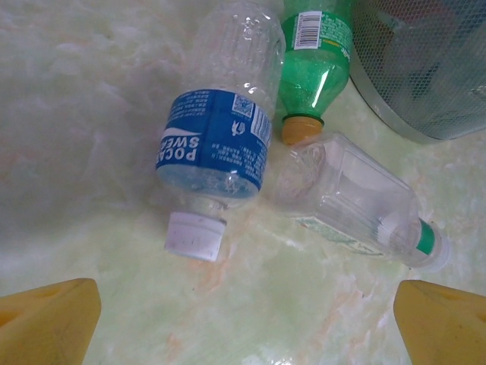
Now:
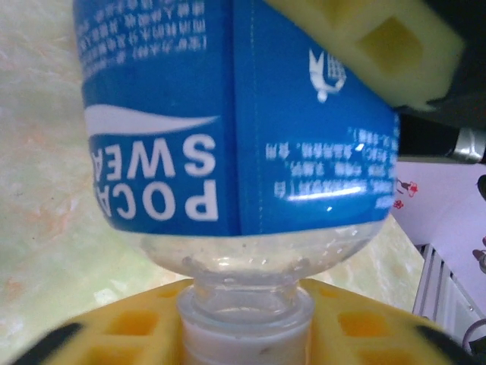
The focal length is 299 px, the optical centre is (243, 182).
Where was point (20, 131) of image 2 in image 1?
hidden
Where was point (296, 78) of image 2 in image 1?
moved
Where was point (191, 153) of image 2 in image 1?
moved
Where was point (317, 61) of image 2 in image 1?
moved
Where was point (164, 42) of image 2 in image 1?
moved
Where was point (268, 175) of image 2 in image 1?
moved
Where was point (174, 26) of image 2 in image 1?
moved
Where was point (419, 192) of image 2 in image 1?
out of view
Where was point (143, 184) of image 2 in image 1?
moved
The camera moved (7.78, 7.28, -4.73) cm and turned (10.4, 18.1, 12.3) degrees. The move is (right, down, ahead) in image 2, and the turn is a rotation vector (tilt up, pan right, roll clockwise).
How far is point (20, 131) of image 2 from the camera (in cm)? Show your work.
Match in image 1: hidden, so can't triangulate
Depth ~ 23.5 cm
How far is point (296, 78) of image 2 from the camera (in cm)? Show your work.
Match in image 1: it moved, so can't triangulate
Depth ~ 5.3 cm
